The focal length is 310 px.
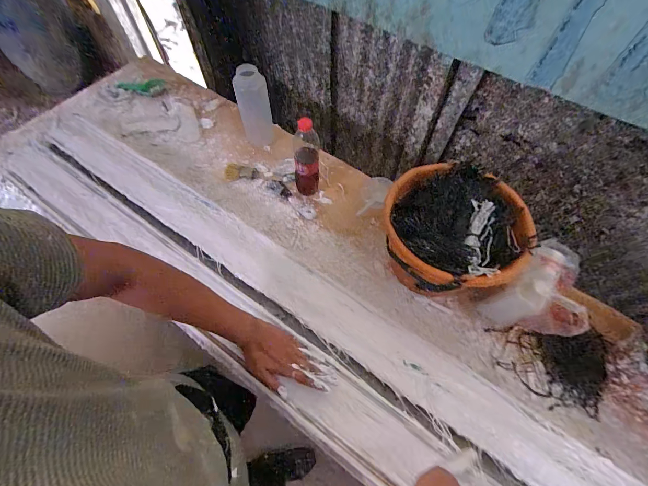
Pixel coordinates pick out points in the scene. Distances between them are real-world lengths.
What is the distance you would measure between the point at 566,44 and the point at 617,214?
609 mm

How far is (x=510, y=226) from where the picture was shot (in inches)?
24.25

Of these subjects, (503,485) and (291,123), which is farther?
(291,123)

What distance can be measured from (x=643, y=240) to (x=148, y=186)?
153.8 centimetres

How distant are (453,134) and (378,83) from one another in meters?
0.382

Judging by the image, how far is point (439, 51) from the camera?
3.247 ft

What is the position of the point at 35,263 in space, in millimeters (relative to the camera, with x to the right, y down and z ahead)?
(-303, 21, 330)

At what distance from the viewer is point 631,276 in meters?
1.135

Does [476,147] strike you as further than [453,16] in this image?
Yes

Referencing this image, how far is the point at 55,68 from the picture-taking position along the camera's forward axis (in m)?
1.978

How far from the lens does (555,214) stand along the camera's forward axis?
1.163 m

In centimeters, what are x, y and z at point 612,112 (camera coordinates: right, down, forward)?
(76.0, -34.4, 82.8)

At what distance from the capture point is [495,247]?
619 millimetres

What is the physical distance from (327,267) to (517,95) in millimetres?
786

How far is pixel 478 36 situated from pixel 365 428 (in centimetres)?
104.1

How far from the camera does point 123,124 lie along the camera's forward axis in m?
0.964

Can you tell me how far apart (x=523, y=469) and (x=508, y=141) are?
37.72 inches

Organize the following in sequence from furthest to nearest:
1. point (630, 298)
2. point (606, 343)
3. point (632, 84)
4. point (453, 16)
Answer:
point (630, 298) > point (453, 16) > point (632, 84) > point (606, 343)

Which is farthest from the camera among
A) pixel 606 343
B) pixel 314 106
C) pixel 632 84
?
pixel 314 106

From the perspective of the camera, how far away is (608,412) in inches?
24.79

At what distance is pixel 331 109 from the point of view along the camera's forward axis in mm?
1490

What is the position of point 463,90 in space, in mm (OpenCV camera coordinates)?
(457, -498, 1027)
